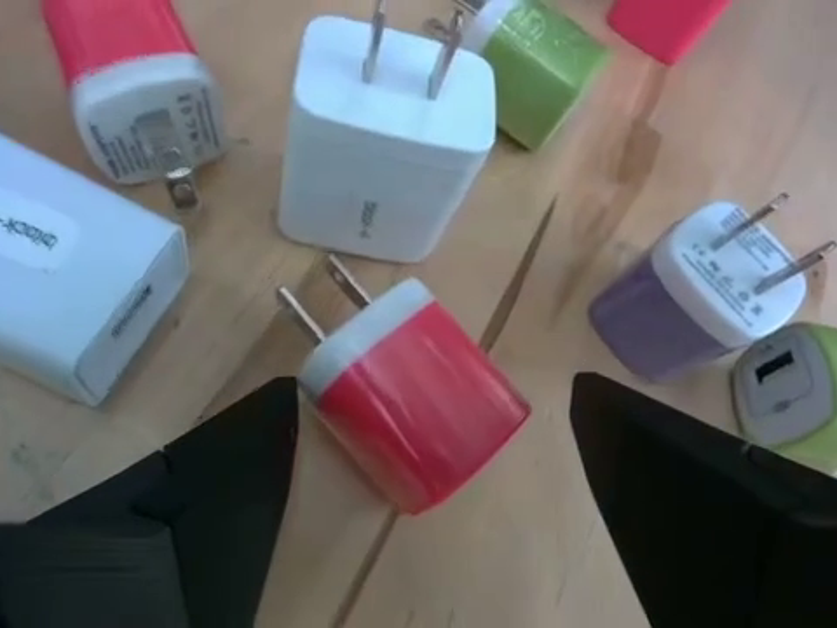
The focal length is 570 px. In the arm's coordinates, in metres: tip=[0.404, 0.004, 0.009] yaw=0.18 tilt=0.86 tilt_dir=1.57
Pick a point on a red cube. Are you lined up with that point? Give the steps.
Red cube: pixel (410, 402)
Where the gripper would land if it went straight down: (452, 406)
Offset right in the picture ≈ -0.009 m
Offset up in the picture ≈ -0.001 m
Picture right, in the arm's axes = (cos(yaw), sin(yaw)) = (cos(0.18), sin(0.18)) = (0.984, 0.179)
Picture up, in the arm's axes = (-sin(yaw), cos(yaw)) = (-0.179, 0.984)
Move = offset right * picture right + offset up * picture up = -0.009 * (0.984, 0.179) + (-0.001) * (-0.179, 0.984) = (-0.009, -0.003) m
Target = tip + move = (0.404, 0.004) + (-0.009, -0.003) = (0.395, 0.001) m
Distance to move = sqrt((-0.009)^2 + (-0.003)^2) = 0.009 m
Lined up (within 0.02 m)? 0.009 < 0.02, so yes
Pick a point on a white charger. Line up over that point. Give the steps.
White charger: pixel (384, 143)
Where the gripper would land if it went straight down: (452, 406)
Offset right in the picture ≈ -0.017 m
Offset up in the picture ≈ 0.044 m
Picture right, in the arm's axes = (cos(yaw), sin(yaw)) = (cos(0.18), sin(0.18)) = (0.984, 0.179)
Picture up, in the arm's axes = (-sin(yaw), cos(yaw)) = (-0.179, 0.984)
Move = offset right * picture right + offset up * picture up = -0.017 * (0.984, 0.179) + 0.044 * (-0.179, 0.984) = (-0.025, 0.040) m
Target = tip + move = (0.404, 0.004) + (-0.025, 0.040) = (0.379, 0.044) m
Distance to move = sqrt((-0.025)^2 + 0.040^2) = 0.047 m
Already lined up (within 0.02 m)? 0.047 >= 0.02, so no
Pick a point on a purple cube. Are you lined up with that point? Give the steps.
Purple cube: pixel (703, 288)
Where the gripper would land if it went straight down: (452, 406)
Offset right in the picture ≈ 0.052 m
Offset up in the picture ≈ 0.025 m
Picture right, in the arm's axes = (cos(yaw), sin(yaw)) = (cos(0.18), sin(0.18)) = (0.984, 0.179)
Picture up, in the arm's axes = (-sin(yaw), cos(yaw)) = (-0.179, 0.984)
Move = offset right * picture right + offset up * picture up = 0.052 * (0.984, 0.179) + 0.025 * (-0.179, 0.984) = (0.047, 0.034) m
Target = tip + move = (0.404, 0.004) + (0.047, 0.034) = (0.451, 0.038) m
Distance to move = sqrt(0.047^2 + 0.034^2) = 0.058 m
Lined up (within 0.02 m)? 0.058 >= 0.02, so no
